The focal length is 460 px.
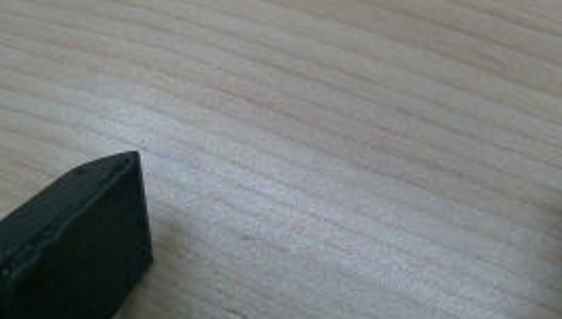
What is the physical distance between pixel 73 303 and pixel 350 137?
0.064 metres

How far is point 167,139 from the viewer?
0.111 metres

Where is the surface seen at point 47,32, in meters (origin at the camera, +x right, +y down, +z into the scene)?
(-0.061, -0.034, 0.128)

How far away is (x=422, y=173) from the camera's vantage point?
0.330 ft

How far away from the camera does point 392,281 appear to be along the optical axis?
92mm

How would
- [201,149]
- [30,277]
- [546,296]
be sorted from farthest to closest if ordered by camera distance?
1. [201,149]
2. [546,296]
3. [30,277]

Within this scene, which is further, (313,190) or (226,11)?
(226,11)

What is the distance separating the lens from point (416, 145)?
0.340 feet

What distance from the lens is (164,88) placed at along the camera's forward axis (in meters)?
0.117

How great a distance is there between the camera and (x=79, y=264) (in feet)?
0.228

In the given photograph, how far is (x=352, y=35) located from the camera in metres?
0.118

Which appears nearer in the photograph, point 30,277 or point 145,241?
point 30,277

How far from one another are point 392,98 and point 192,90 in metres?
0.049

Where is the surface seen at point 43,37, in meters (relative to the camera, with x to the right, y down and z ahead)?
(-0.062, -0.033, 0.128)

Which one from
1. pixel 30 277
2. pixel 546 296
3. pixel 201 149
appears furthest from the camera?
pixel 201 149

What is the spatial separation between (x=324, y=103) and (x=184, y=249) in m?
0.046

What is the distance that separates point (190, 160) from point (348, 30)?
5.2cm

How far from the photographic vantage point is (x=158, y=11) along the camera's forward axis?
0.128 meters

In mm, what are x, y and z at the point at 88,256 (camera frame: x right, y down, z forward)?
(-28, 14, 71)

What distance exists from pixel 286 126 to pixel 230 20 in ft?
0.118

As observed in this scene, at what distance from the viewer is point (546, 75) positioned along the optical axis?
107mm
